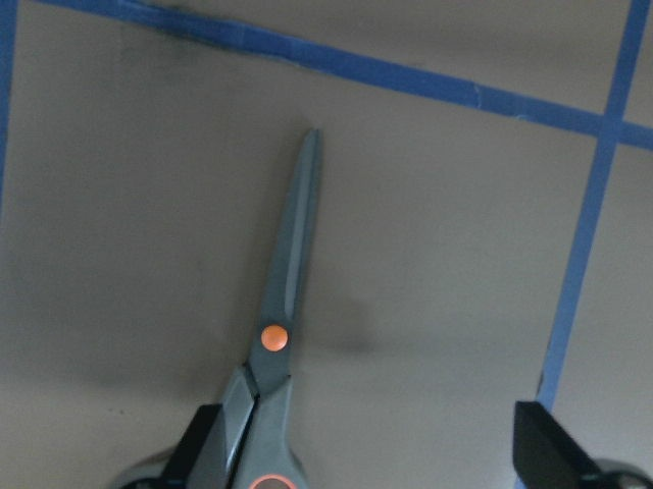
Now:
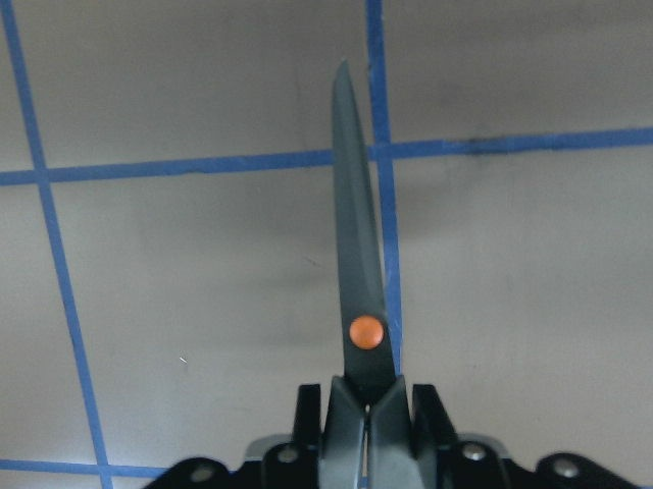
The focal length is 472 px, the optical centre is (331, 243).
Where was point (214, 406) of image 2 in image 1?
out of view
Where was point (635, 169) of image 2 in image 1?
[411, 128]
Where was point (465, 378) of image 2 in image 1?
[101, 433]
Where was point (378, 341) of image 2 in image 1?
moved
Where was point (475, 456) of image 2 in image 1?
on the gripper
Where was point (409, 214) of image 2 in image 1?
[37, 110]
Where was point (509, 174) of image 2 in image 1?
[228, 84]
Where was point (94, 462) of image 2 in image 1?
out of view
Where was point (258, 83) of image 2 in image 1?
out of view
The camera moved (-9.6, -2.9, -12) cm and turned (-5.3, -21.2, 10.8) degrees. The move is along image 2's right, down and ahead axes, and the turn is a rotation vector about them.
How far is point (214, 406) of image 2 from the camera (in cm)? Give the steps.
In image 1: out of view, so can't triangulate
Estimated depth ≈ 35.9 cm
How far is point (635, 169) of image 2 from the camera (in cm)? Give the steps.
In image 1: (411, 128)
Lens distortion: small
With the camera's turn undone = (411, 128) rotated by (5.3, 21.2, -10.8) degrees = (584, 27)
Shift in y = 27 - 169 = -142 px
Pixels from centre = 27 - 243 = -216 px
Depth = (focal length · move down - pixels from centre · move ahead) / shift = (472 · (-2.9) - (-216) · (-12)) / (-142) = (-1368.8 - 2592) / (-142) = -3960.8 / (-142) = 27.9 cm
